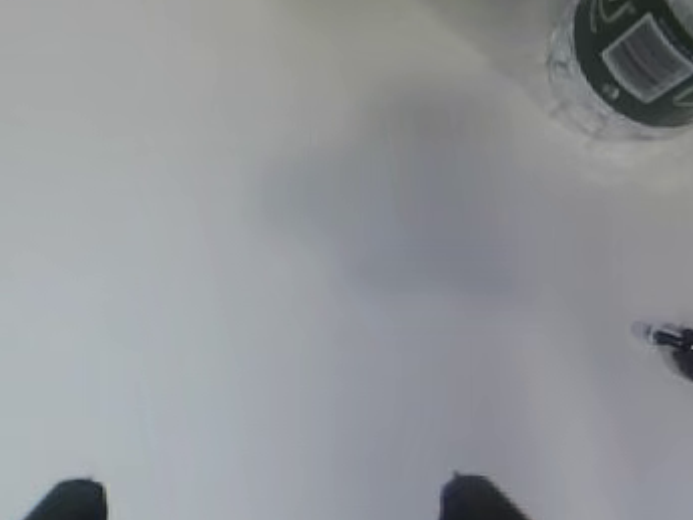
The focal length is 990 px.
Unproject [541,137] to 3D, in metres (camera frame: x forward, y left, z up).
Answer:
(0.354, -0.067, 0.043)

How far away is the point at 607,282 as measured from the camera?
34.9cm

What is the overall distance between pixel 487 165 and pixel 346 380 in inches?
3.53

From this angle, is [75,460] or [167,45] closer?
[75,460]

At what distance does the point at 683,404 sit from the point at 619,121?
9.8 centimetres

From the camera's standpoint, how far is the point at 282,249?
1.086 ft

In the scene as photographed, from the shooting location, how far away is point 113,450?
31.0cm

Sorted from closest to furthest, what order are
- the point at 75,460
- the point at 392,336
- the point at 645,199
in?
the point at 75,460 < the point at 392,336 < the point at 645,199

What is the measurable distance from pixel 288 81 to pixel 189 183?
0.164 ft

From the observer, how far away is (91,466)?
0.308 meters

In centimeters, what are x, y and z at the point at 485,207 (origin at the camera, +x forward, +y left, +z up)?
(34.6, -4.7, 1.8)

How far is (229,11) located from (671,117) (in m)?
0.149

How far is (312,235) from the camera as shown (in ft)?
1.096

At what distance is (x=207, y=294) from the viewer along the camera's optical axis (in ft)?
1.063

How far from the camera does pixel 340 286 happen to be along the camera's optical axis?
1.090 ft

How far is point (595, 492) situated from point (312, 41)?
0.591 feet

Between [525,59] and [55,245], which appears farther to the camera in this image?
[525,59]

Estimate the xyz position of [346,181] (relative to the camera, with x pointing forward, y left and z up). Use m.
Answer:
(0.340, 0.000, 0.027)

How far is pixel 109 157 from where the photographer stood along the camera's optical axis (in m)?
0.327

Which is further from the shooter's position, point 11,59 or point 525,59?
point 525,59

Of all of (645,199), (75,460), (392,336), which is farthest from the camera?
(645,199)

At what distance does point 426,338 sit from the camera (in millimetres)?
334

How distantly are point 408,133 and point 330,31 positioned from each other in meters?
0.045
